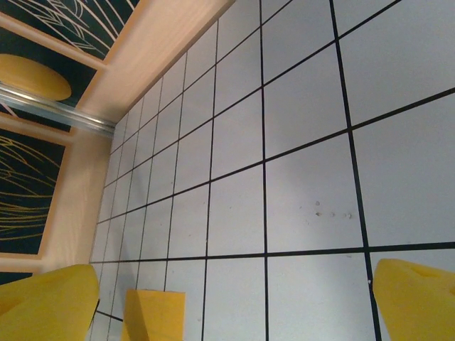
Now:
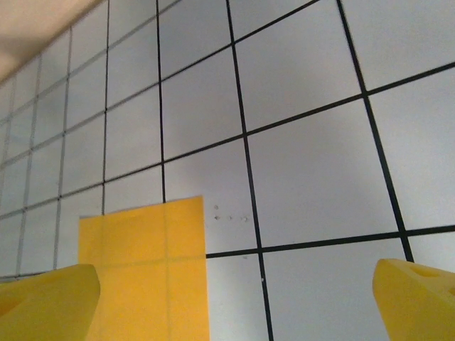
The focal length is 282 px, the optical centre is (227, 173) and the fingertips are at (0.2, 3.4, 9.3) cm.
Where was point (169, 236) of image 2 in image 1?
[269, 231]
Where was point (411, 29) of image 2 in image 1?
out of view
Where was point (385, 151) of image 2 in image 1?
out of view
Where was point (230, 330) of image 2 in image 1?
[331, 332]
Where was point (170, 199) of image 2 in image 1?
[271, 195]
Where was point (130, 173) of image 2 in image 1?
[233, 172]
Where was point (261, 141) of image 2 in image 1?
[368, 134]
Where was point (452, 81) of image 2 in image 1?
out of view
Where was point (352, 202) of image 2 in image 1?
out of view
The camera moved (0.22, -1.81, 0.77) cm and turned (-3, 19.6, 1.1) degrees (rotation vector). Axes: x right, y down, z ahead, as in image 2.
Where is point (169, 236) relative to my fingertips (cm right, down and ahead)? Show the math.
In image 1: (269, 231)
Lens distortion: small
With the camera's turn undone = (269, 231) rotated by (3, -19.6, -1.1) degrees = (173, 216)
Shift in y = 216 - 236 = -20 px
Pixels from centre = 216 - 173 = 43 px
Depth = (focal length * move down - pixels from centre * move ahead) / shift = (282 * (-1.81) - 43 * 0.77) / (-20) = (-510.42 - 33.11) / (-20) = -543.53 / (-20) = 27.2 cm
Right of the camera = (x - centre x) * depth / focal length = (169 - 227) * 27.2 / 282 = -5.6 cm
Down from the camera = (y - centre y) * depth / focal length = (236 - 173) * 27.2 / 282 = 6.1 cm
Offset = (right, down, depth) - fingertips = (-5.6, 6.1, 27.2) - (0.2, 3.4, 9.3) = (-5.8, 2.7, 17.9) cm
Would closing now pinch that exact spot? no
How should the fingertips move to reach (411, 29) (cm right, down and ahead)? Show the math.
In image 1: out of view, so can't triangulate
Estimated depth ~ 19.5 cm
Right of the camera ~ 12.9 cm
Down from the camera ~ -10.1 cm
Offset = (right, down, depth) - fingertips = (12.9, -10.1, 19.5) - (0.2, 3.4, 9.3) = (12.7, -13.5, 10.2) cm
Would closing now pinch that exact spot? no
